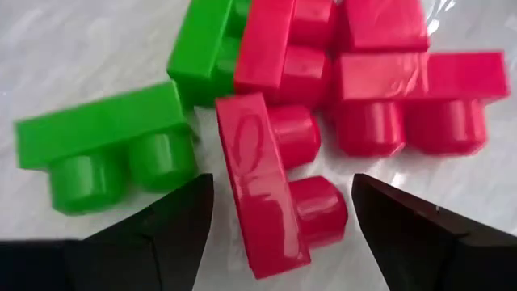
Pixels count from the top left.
**Question:** Alignment to the green block @ (108, 141), two components please: lateral and vertical. I need it in meters. Count left and down as positive.
**Answer:** [+0.066, -0.023]

**Question:** How far left/right must the TCP travel to sit in line with the red two-stud block @ (293, 214), in meters? Count left as positive.
**Answer:** -0.001

